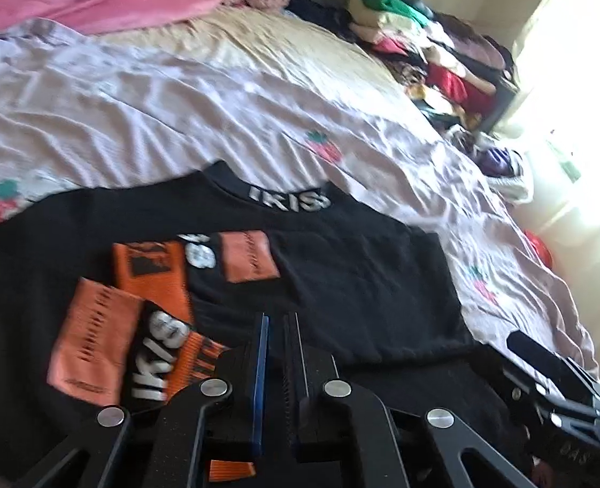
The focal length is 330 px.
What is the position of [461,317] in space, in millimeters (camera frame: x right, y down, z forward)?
(177, 79, 323)

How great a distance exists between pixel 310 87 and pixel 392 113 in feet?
0.842

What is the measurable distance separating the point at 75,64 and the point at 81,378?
18.22 inches

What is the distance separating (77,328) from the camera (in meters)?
0.152

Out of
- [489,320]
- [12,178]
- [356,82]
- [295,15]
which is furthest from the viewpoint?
[295,15]

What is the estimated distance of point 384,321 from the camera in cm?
28.2

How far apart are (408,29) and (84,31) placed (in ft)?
4.951

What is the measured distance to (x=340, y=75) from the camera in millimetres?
875

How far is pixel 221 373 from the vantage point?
81mm

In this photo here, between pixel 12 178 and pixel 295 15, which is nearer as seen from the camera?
pixel 12 178

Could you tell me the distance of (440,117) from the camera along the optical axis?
1595 millimetres

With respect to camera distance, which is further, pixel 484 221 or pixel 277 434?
pixel 484 221

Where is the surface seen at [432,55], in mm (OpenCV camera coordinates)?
(722, -984, 1440)

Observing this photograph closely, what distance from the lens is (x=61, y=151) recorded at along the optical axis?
0.798 feet

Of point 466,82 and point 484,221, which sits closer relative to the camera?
point 484,221

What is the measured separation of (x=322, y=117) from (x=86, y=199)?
416 millimetres

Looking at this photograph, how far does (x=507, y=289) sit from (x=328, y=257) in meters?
0.333

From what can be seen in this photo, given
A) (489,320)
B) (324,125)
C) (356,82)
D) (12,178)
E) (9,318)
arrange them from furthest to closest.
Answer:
(356,82), (324,125), (489,320), (12,178), (9,318)

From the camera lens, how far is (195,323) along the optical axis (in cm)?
19.7

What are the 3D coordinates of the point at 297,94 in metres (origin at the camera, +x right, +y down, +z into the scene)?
(-0.002, -0.260, 0.533)

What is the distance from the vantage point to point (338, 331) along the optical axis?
24.9 cm

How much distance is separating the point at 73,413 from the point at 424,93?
5.895 ft

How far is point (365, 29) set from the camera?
145.6 cm
